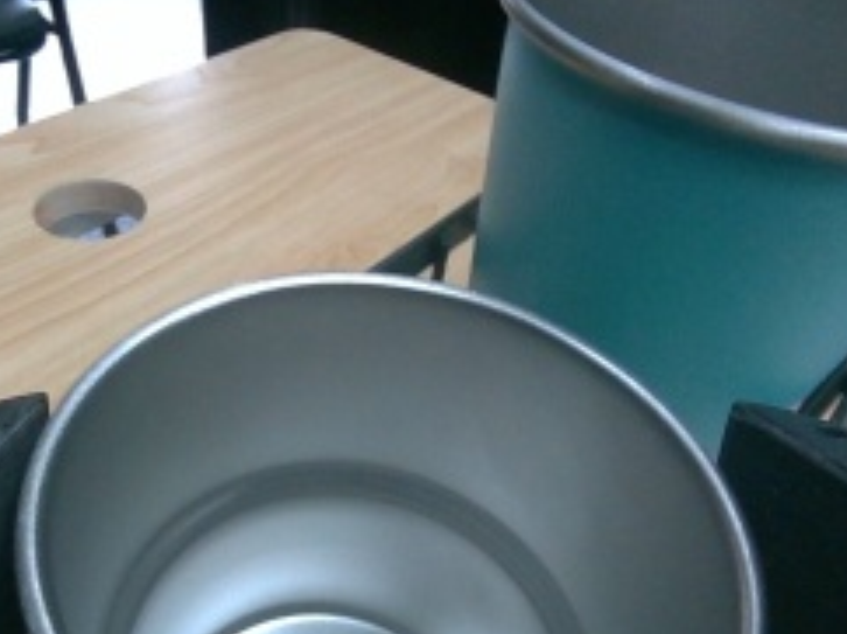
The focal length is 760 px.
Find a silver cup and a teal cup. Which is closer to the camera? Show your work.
Silver cup: pixel (393, 572), depth ~ 12.4 cm
Teal cup: pixel (726, 218), depth ~ 9.8 cm
Comparison: 9.8 < 12.4
Closer to the camera: teal cup
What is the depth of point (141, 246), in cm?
32.8
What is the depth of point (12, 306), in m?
0.295
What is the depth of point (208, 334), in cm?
9.0
